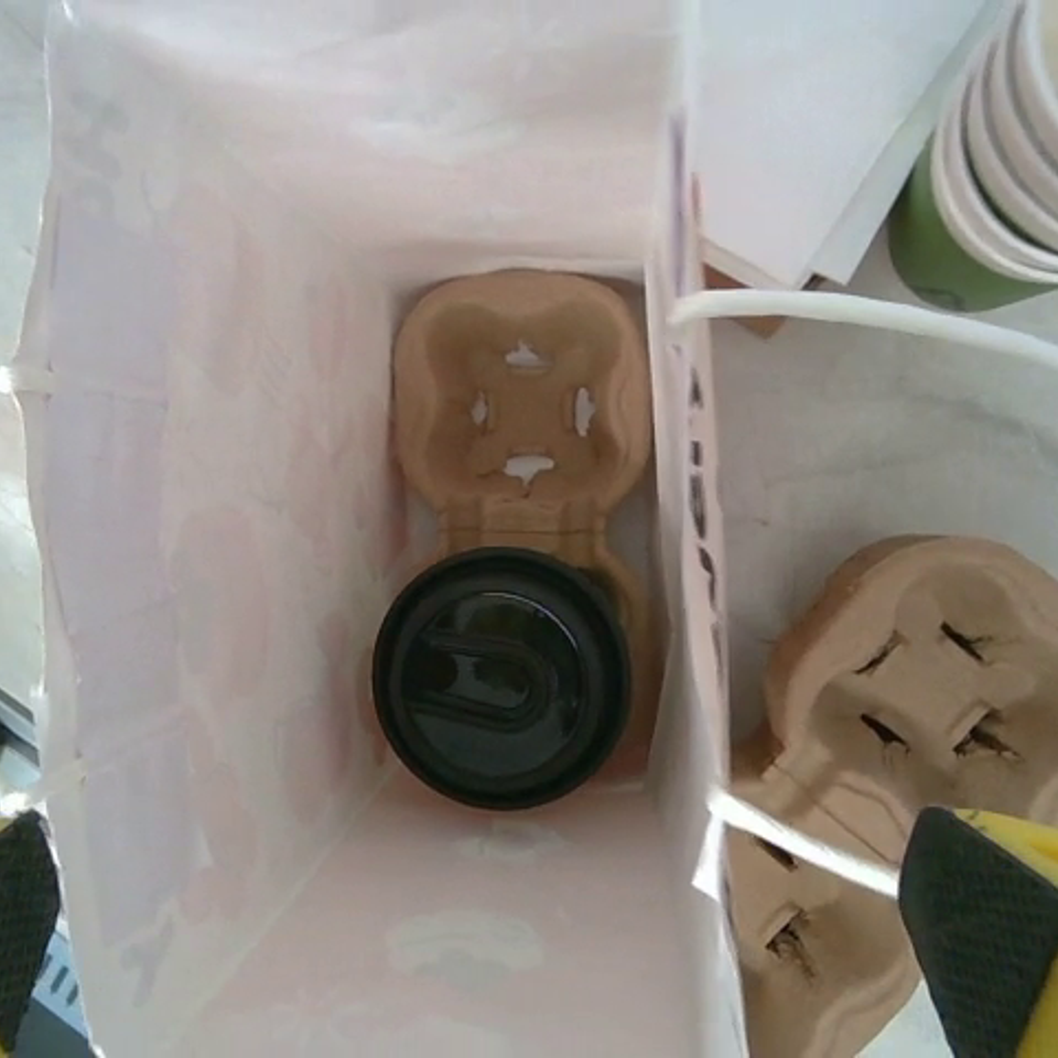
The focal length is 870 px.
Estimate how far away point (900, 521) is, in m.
0.38
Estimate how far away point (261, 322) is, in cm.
25.4
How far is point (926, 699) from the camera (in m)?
0.33
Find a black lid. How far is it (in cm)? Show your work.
Position in the image: (499, 651)
Endpoints: (501, 549), (501, 807)
Apparent size = 807 - 549 = 258 px
True size: about 8.6 cm
Depth = focal length * true size / apparent size = 870 * 8.6 / 258 = 29.0 cm
